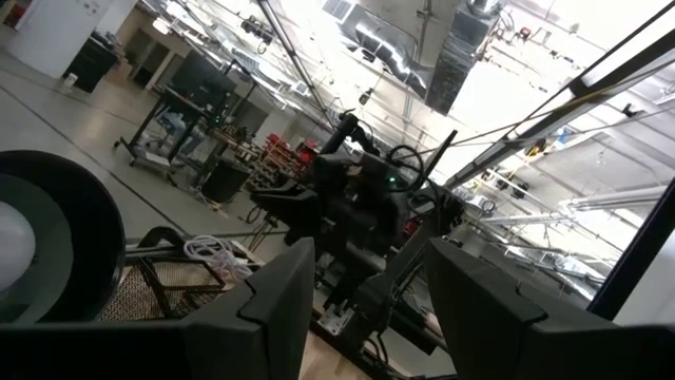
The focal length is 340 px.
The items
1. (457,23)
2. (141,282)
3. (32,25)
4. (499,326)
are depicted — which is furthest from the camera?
(32,25)

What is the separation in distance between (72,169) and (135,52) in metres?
5.496

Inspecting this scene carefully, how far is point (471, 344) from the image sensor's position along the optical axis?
0.252 ft

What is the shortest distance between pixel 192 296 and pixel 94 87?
5361 millimetres

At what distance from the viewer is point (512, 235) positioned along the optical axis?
4.636 meters

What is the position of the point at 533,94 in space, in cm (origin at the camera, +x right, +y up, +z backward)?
(182.1, 93.7, -320.2)

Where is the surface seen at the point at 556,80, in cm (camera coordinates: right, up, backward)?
(185.6, 97.0, -290.8)

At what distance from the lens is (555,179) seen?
427.6 cm

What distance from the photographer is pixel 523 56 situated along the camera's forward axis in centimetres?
291.7

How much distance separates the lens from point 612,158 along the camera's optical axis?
133.63 inches

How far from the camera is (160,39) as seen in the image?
463.2 cm

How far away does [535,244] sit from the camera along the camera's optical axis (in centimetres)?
454.5

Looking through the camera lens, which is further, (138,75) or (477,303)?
(138,75)

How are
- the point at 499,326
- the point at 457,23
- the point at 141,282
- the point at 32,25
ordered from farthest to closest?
the point at 32,25 > the point at 457,23 > the point at 141,282 > the point at 499,326

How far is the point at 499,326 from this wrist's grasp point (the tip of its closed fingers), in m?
0.049

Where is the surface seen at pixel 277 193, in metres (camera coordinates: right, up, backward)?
(-0.079, 0.000, -0.433)

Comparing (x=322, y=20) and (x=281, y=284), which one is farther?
(x=322, y=20)

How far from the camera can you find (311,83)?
4692 mm

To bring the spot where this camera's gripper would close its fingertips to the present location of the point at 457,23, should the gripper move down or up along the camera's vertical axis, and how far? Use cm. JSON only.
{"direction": "up", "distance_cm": 137.1}

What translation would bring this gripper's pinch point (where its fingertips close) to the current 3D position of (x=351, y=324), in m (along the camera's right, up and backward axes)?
(0.015, -0.280, -0.670)

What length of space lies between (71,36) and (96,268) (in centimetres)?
526.4

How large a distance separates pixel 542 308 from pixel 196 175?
4.420 metres

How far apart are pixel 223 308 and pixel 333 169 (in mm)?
387

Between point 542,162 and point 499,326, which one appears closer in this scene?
point 499,326

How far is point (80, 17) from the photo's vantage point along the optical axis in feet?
13.227

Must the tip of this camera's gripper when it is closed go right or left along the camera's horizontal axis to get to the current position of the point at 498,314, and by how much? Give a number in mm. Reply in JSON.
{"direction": "right", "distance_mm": 21}

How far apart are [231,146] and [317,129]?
1.214m
